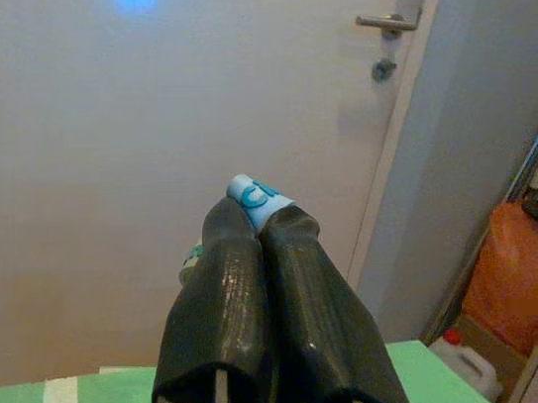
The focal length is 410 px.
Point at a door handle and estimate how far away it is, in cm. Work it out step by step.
Position in the image: (393, 24)
Edge pixels: (364, 26), (417, 26)
Apparent size = 417 - 364 = 53 px
Real size ≈ 11.1 cm
Distance = focal length · real size / apparent size = 410 · 11.1 / 53 = 85.9 cm
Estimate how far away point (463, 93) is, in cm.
92.1
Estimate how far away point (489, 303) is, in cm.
97.7
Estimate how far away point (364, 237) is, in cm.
99.2
